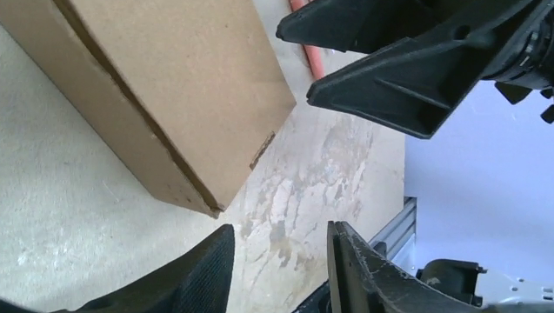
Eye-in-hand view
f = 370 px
The estimated depth of pixel (265, 259) from the camera is 31.9 cm.
Pixel (89, 38) has a depth from the camera of 13.6 cm.
The nearer to the camera, of pixel (46, 303) and pixel (389, 269), is pixel (389, 269).
The distance from pixel (265, 259) to pixel (389, 269) is 23.4 cm.
Pixel (167, 213) appears at a camera distance of 23.1 cm.
Relative to the camera, pixel (225, 23) sits at a depth of 18.9 cm.
The range from the camera to pixel (68, 119) is 18.1 cm.
From pixel (46, 303) to pixel (68, 119) it is 8.5 cm.
